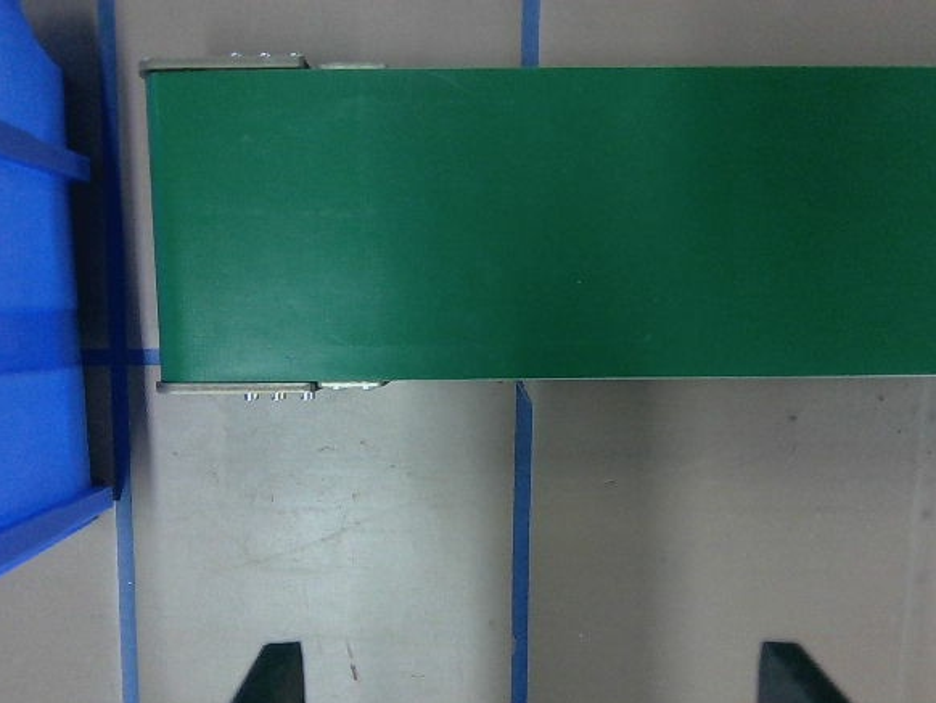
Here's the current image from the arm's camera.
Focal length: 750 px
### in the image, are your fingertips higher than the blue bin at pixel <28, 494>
no

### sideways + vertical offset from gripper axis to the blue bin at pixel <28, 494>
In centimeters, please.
left by 24.5cm, down by 2.1cm

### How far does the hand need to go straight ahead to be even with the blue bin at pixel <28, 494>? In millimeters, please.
around 217mm

